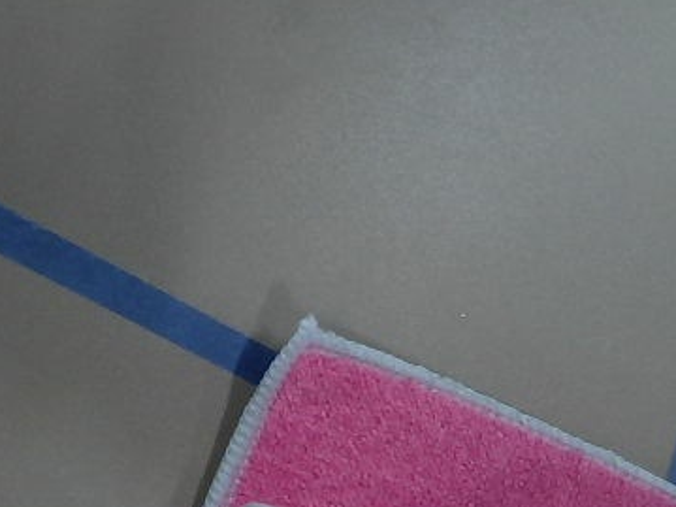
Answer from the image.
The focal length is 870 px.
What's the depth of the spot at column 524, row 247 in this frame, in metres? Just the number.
0.263

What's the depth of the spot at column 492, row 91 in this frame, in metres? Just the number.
0.261

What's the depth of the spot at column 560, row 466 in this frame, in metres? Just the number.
0.259

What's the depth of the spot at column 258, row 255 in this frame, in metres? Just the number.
0.226

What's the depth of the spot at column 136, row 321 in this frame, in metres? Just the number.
0.210

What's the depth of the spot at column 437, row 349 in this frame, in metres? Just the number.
0.248

